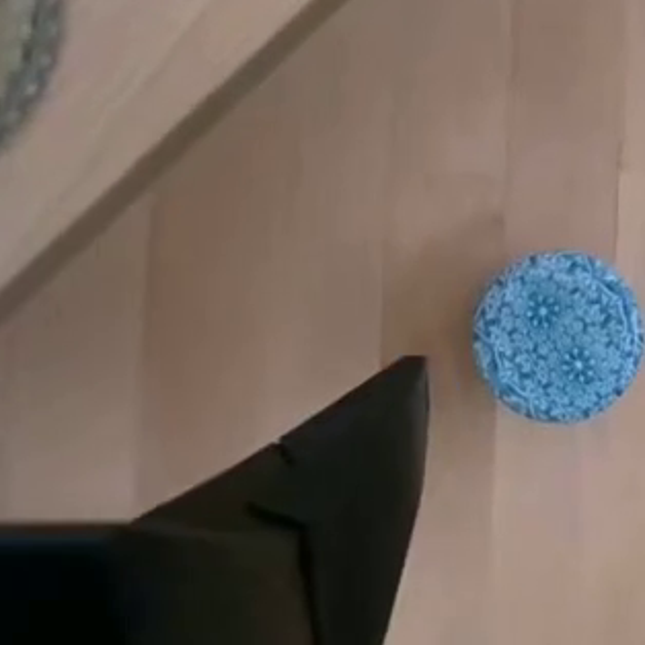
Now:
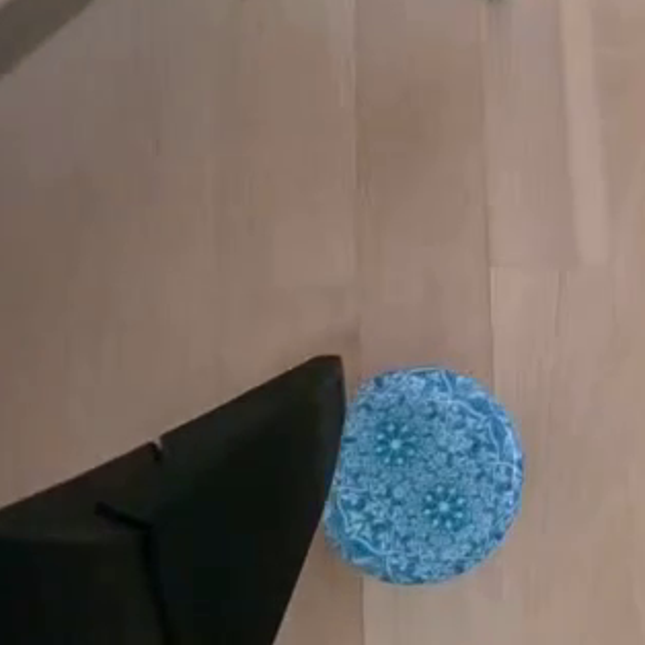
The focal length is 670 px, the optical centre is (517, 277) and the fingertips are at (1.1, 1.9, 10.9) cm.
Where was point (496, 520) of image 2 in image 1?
[618, 380]
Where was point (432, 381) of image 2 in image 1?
[576, 262]
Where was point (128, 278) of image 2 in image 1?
[316, 161]
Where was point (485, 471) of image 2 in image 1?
[613, 340]
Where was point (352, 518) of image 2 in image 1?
[505, 366]
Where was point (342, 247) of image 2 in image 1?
[494, 143]
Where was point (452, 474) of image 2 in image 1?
[586, 339]
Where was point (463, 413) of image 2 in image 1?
[599, 292]
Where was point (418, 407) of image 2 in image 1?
[563, 283]
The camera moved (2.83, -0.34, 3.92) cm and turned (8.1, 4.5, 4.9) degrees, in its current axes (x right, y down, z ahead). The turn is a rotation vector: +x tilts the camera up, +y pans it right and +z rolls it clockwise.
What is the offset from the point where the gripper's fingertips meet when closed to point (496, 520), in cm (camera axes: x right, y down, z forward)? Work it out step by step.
Match in image 1: (618, 380)
Lens distortion: small
Without the rotation = (618, 380) rotated by (-8.1, -4.5, -4.9) degrees = (580, 471)
Parallax in x = 580 − 496 = 84 px
Pixels from centre = 580 − 517 = 63 px
Depth = (focal length × move right − pixels from centre × move ahead) / parallax = (670 × 2.83 − 63 × 3.92) / 84 = (1896.1 − 246.96) / 84 = 1649.14 / 84 = 19.6 cm
Right of the camera = (x − centre x) × depth / focal length = (496 − 517) × 19.6 / 670 = -0.6 cm
Down from the camera = (y − centre y) × depth / focal length = (520 − 277) × 19.6 / 670 = 7.1 cm
From the fingertips = (right, down, depth) − fingertips = (-0.6, 7.1, 19.6) − (1.1, 1.9, 10.9) = (-1.7, 5.2, 8.7) cm
If I closed now, would that point be between the fingertips? no
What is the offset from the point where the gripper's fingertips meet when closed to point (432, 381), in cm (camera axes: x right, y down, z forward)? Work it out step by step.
Match in image 1: (576, 262)
Lens distortion: small
Without the rotation = (576, 262) rotated by (-8.1, -4.5, -4.9) degrees = (526, 354)
Parallax in x = 526 − 432 = 94 px
Pixels from centre = 526 − 517 = 9 px
Depth = (focal length × move right − pixels from centre × move ahead) / parallax = (670 × 2.83 − 9 × 3.92) / 94 = (1896.1 − 35.28) / 94 = 1860.82 / 94 = 19.8 cm
Right of the camera = (x − centre x) × depth / focal length = (432 − 517) × 19.8 / 670 = -2.5 cm
Down from the camera = (y − centre y) × depth / focal length = (381 − 277) × 19.8 / 670 = 3.1 cm
From the fingertips = (right, down, depth) − fingertips = (-2.5, 3.1, 19.8) − (1.1, 1.9, 10.9) = (-3.6, 1.2, 8.9) cm
If I closed now, would that point be between the fingertips? no
